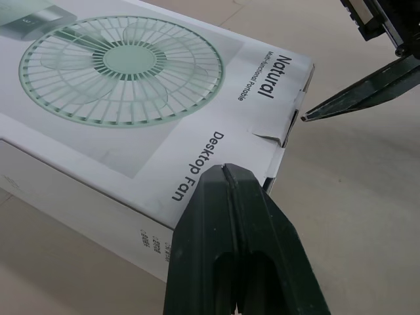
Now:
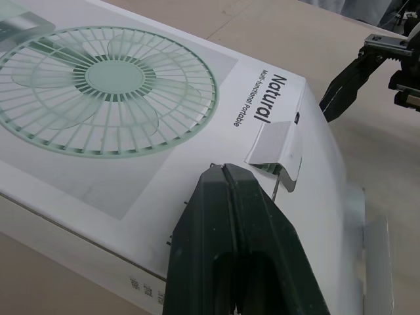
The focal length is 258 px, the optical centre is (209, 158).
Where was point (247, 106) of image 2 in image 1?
[252, 83]
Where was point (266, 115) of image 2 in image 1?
[270, 91]
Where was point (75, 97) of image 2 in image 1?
[94, 77]
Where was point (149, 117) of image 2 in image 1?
[159, 94]
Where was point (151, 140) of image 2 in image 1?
[160, 113]
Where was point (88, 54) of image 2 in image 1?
[106, 41]
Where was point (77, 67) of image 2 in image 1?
[95, 51]
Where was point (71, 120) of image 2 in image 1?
[91, 96]
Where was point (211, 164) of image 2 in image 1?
[214, 134]
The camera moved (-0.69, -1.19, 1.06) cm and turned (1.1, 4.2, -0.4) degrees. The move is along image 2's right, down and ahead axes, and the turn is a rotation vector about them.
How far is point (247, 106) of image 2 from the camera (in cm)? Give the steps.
In image 1: (252, 83)
Lens distortion: small
Without the rotation = (252, 83) rotated by (-1.1, -4.2, 0.4) degrees = (233, 89)
Disparity in y = 89 - 106 = -17 px
Pixels from centre = 89 - 158 = -69 px
Depth = (focal length × move down - pixels from centre × move ahead) / disparity = (258 × (-1.19) - (-69) × 1.06) / (-17) = (-307.02 - (-73.14)) / (-17) = -233.88 / (-17) = 13.8 cm
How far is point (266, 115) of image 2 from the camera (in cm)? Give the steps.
In image 1: (270, 91)
Lens distortion: small
Without the rotation = (270, 91) rotated by (-1.1, -4.2, 0.4) degrees = (251, 98)
Disparity in y = 98 - 115 = -17 px
Pixels from centre = 98 - 158 = -60 px
Depth = (focal length × move down - pixels from centre × move ahead) / disparity = (258 × (-1.19) - (-60) × 1.06) / (-17) = (-307.02 - (-63.6)) / (-17) = -243.42 / (-17) = 14.3 cm
